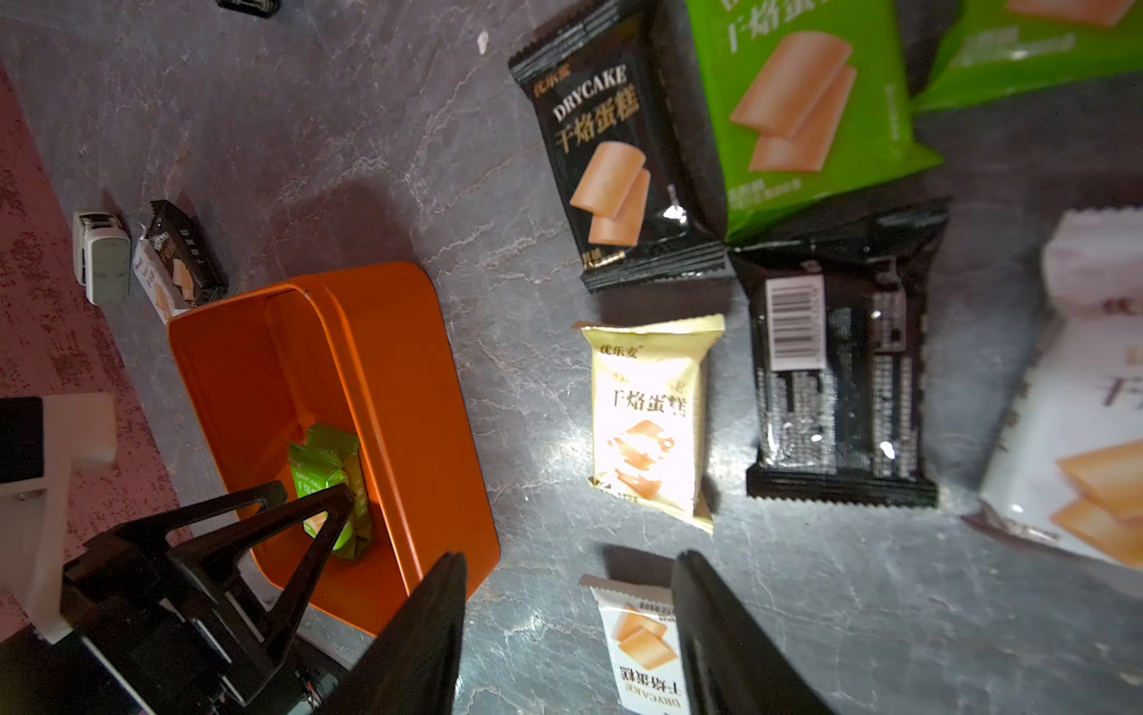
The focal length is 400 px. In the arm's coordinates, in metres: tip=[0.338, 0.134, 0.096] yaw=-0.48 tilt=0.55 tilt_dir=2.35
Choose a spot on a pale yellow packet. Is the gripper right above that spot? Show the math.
Pale yellow packet: pixel (650, 420)
Going straight down, the gripper lands at: (661, 441)
Offset right in the image ≈ -0.005 m
Offset up in the image ≈ 0.008 m
Image right, in the arm's axes = (cos(yaw), sin(yaw)) = (cos(-0.48), sin(-0.48)) = (0.887, -0.462)
Image up, in the arm's axes = (-sin(yaw), cos(yaw)) = (0.462, 0.887)
Move = offset right * image right + offset up * image up = -0.005 * (0.887, -0.462) + 0.008 * (0.462, 0.887) = (-0.001, 0.009) m
Target = tip + move = (0.338, 0.134) + (-0.001, 0.009) = (0.337, 0.143) m
Distance to move = sqrt((-0.001)^2 + 0.009^2) = 0.009 m
Lined up (within 0.02 m)? 0.009 < 0.02, so yes
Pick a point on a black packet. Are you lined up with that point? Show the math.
Black packet: pixel (624, 166)
Going straight down, the gripper lands at: (661, 441)
Offset right in the image ≈ -0.018 m
Offset up in the image ≈ 0.092 m
Image right, in the arm's axes = (cos(yaw), sin(yaw)) = (cos(-0.48), sin(-0.48)) = (0.887, -0.462)
Image up, in the arm's axes = (-sin(yaw), cos(yaw)) = (0.462, 0.887)
Move = offset right * image right + offset up * image up = -0.018 * (0.887, -0.462) + 0.092 * (0.462, 0.887) = (0.027, 0.090) m
Target = tip + move = (0.338, 0.134) + (0.027, 0.090) = (0.365, 0.224) m
Distance to move = sqrt(0.027^2 + 0.090^2) = 0.094 m
Lined up (within 0.02 m)? 0.094 >= 0.02, so no
